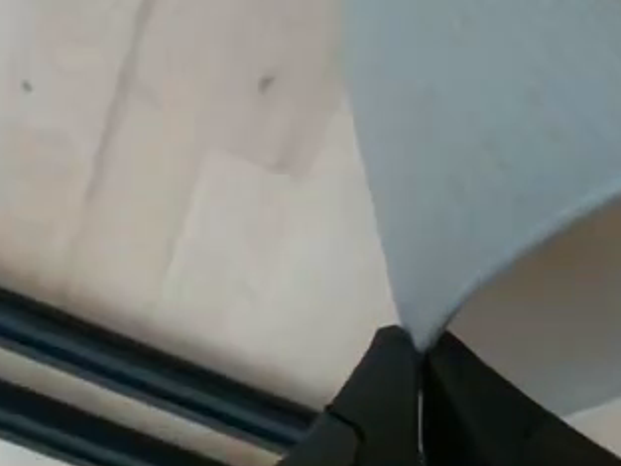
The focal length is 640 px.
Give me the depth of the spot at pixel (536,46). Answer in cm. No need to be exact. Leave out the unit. 11
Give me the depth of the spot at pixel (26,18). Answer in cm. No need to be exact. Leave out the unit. 29
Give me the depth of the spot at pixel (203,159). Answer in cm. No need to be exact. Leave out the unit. 30
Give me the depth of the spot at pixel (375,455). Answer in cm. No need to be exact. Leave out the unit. 6
